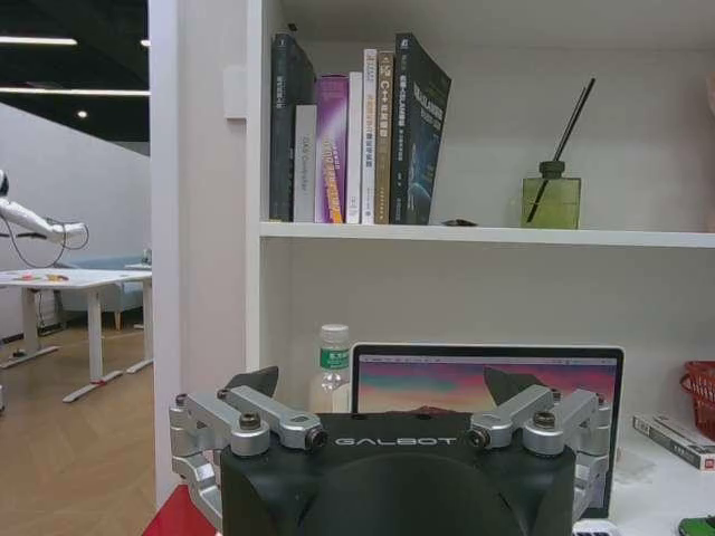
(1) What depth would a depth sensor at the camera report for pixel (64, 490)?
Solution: Estimated at 1.84 meters.
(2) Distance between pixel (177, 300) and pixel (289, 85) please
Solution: It's about 0.45 meters.
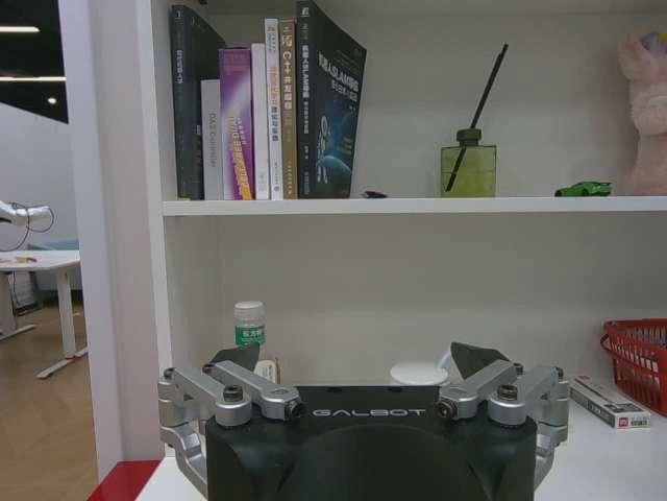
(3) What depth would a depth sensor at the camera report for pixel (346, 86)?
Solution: Estimated at 0.66 meters.
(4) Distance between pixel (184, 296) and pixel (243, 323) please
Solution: It's about 0.10 meters.
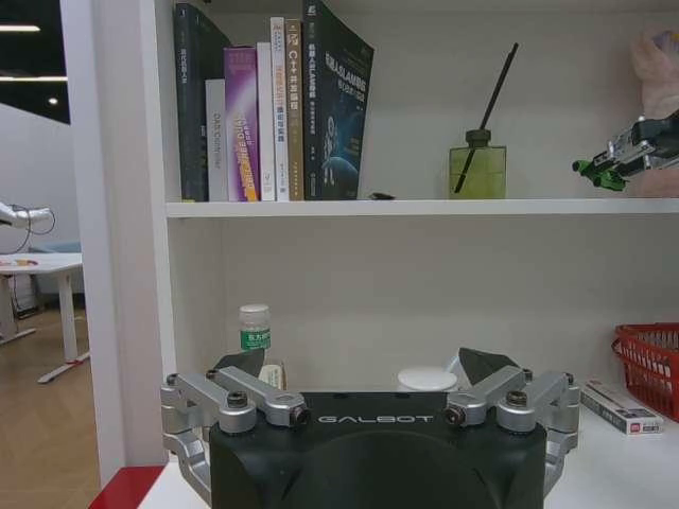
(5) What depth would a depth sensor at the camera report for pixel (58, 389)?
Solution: Estimated at 2.58 meters.
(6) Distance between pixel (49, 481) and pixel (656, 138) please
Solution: It's about 2.25 meters.
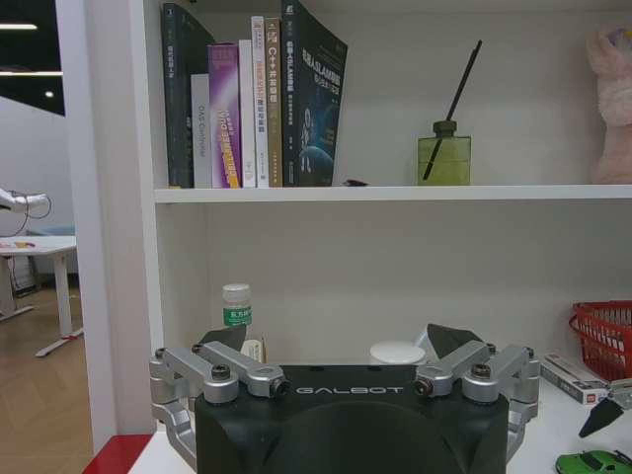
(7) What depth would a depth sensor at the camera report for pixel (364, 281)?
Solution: Estimated at 0.78 meters.
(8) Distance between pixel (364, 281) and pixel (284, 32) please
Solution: It's about 0.46 meters.
